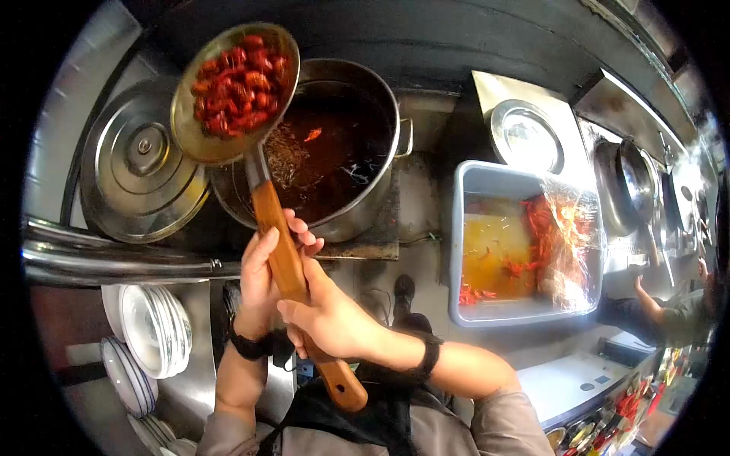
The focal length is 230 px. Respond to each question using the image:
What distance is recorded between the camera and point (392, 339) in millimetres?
211

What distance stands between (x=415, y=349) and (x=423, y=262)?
125.3 cm

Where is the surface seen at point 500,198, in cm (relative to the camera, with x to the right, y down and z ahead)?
(38.8, -9.4, 66.8)

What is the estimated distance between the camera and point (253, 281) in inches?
9.73

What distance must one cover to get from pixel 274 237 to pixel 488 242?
0.573 metres

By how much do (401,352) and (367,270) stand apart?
117.8 cm

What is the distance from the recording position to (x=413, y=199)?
4.555ft

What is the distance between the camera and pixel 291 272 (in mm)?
237

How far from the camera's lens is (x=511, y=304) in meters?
0.543

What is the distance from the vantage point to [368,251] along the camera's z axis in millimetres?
957

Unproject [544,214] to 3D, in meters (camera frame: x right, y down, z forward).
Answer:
(0.498, -0.039, 0.573)

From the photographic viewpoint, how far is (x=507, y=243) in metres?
0.625

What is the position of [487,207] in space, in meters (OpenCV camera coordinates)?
(0.327, -0.062, 0.650)

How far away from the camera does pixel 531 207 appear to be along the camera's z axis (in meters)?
0.607

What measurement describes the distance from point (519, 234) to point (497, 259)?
0.133 m

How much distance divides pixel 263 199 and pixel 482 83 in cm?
84.7

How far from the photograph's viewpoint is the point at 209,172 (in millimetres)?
507
